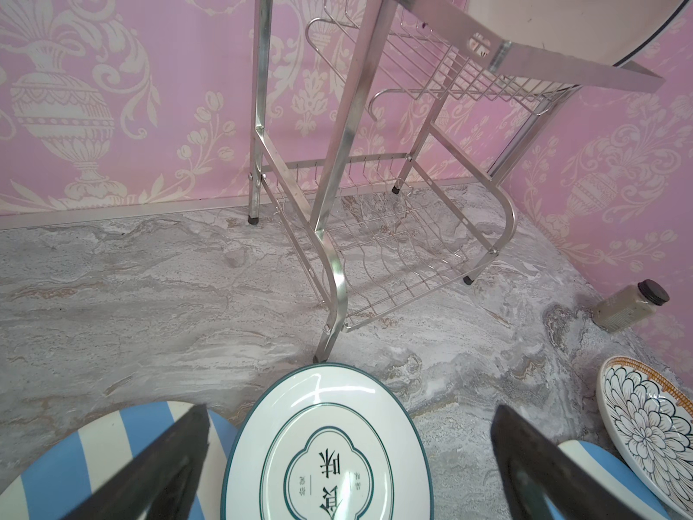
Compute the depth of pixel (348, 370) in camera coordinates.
~34.1 cm

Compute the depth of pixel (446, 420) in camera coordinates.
~36.5 cm

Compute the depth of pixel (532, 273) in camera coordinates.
~59.9 cm

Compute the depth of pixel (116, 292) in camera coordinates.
~33.7 cm

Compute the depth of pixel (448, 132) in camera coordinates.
~62.6 cm

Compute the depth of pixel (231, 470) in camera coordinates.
~25.3 cm

